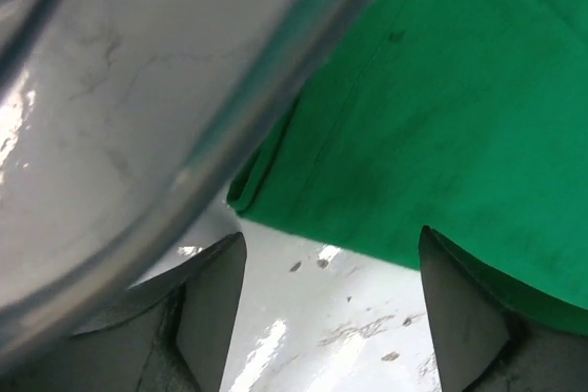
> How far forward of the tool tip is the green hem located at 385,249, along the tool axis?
14 millimeters along the approach axis.
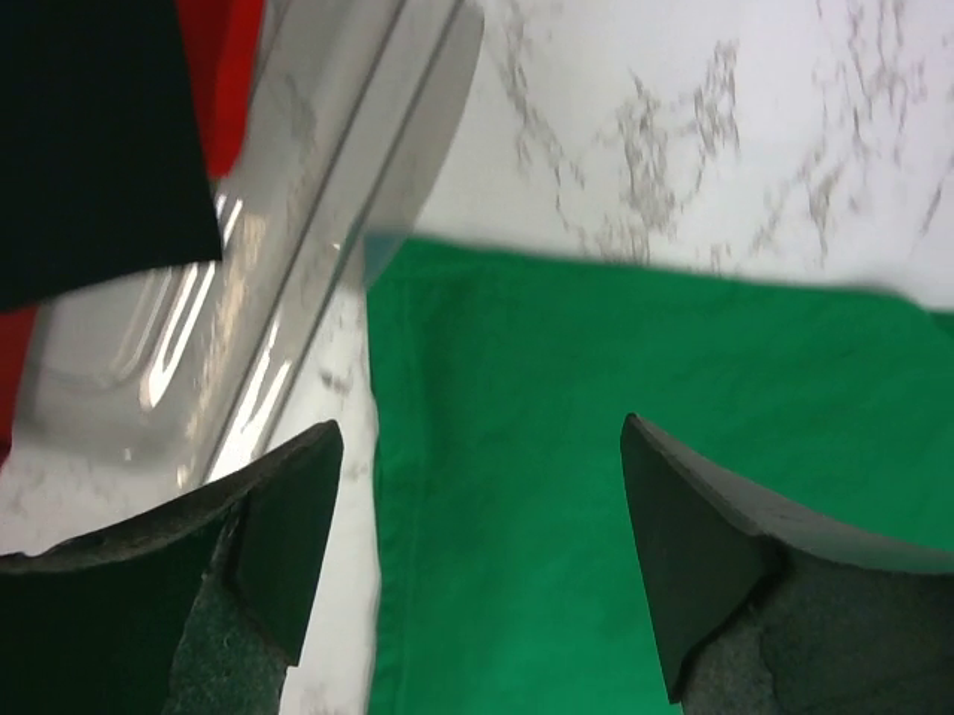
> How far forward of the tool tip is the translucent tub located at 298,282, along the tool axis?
113 millimeters along the approach axis.
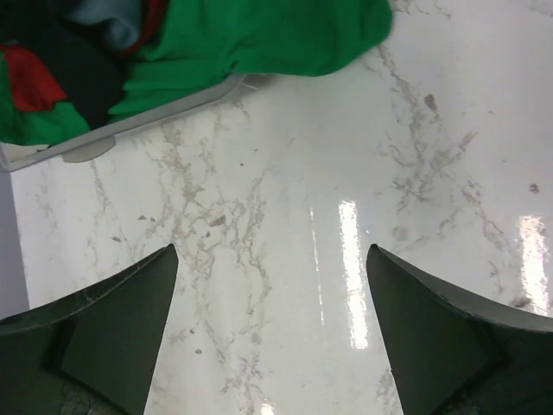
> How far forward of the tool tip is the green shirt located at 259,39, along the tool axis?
147 millimeters along the approach axis.
